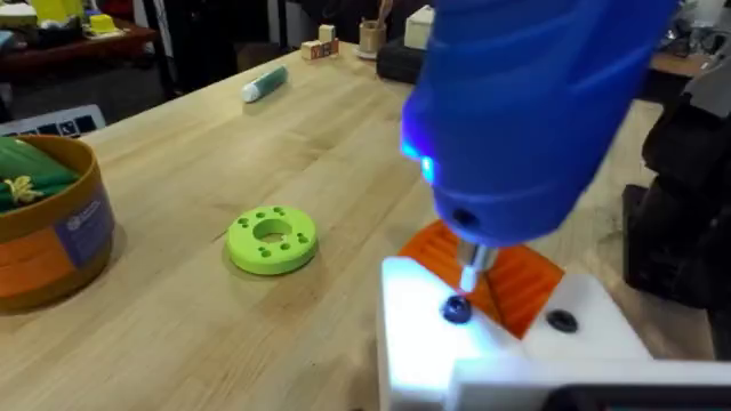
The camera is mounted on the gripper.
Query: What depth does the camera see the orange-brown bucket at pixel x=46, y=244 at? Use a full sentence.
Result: By my estimate, the orange-brown bucket at pixel x=46, y=244 is 12.5 inches from the camera.
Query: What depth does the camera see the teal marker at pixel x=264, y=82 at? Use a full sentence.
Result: By my estimate, the teal marker at pixel x=264, y=82 is 28.9 inches from the camera.
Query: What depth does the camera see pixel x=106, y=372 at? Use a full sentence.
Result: By my estimate, pixel x=106, y=372 is 11.9 inches from the camera.
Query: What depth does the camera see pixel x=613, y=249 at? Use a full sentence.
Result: By my estimate, pixel x=613, y=249 is 17.6 inches from the camera.
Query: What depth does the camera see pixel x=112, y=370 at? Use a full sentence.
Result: By my estimate, pixel x=112, y=370 is 12.0 inches from the camera.
